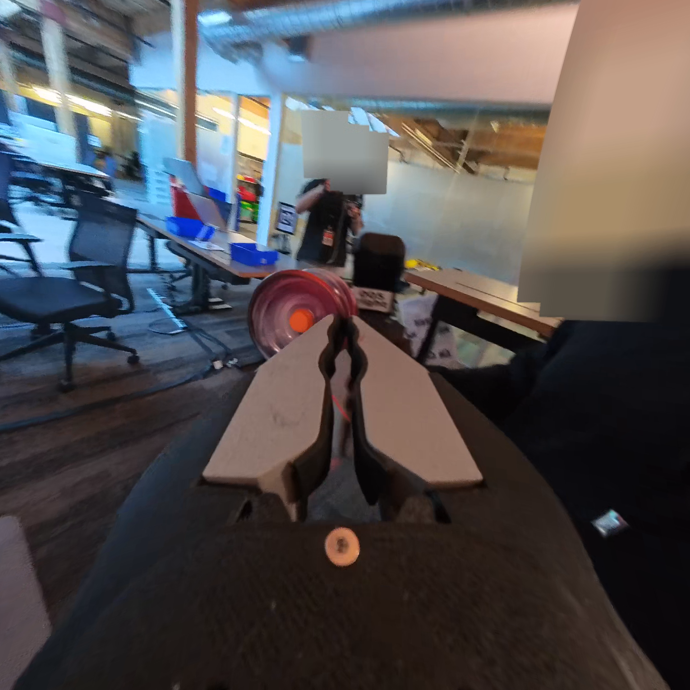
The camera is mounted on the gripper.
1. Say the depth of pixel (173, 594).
~44 mm
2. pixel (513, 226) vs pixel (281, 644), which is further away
pixel (513, 226)
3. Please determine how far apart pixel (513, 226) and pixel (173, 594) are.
~3380 mm
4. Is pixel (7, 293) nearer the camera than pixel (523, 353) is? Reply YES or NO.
NO
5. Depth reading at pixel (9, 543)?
~423 mm
